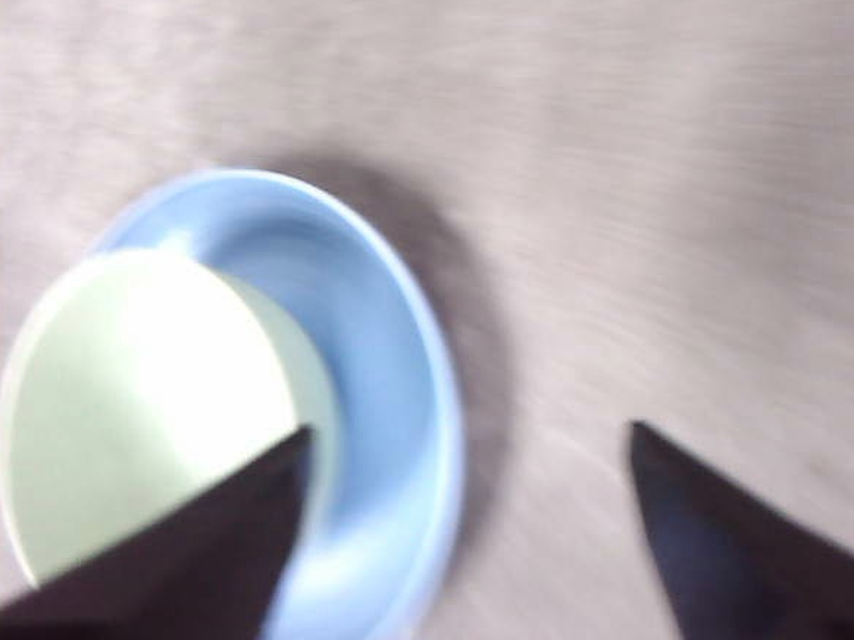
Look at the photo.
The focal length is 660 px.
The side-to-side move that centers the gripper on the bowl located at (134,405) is 0.13 metres left.
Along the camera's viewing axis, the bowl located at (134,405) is 0.26 metres out.
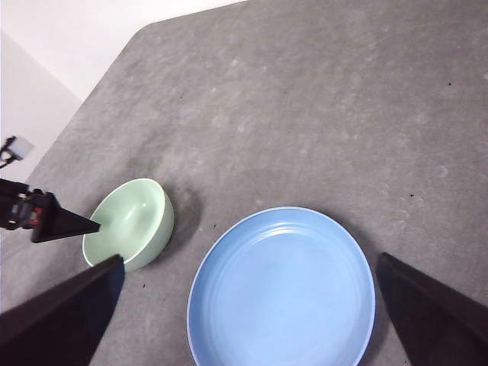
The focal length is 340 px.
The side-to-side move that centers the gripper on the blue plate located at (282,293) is 0.03 metres right.
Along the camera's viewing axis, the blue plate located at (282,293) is 0.36 metres out.
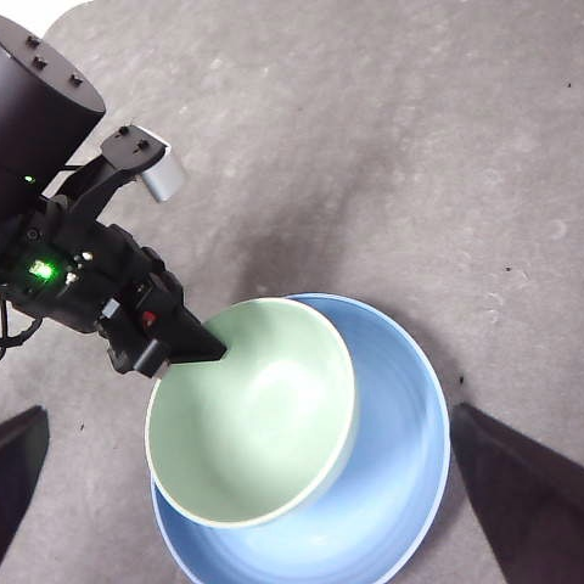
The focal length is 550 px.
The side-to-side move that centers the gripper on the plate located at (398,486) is 0.08 metres right.
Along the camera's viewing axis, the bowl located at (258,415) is 0.36 metres out.
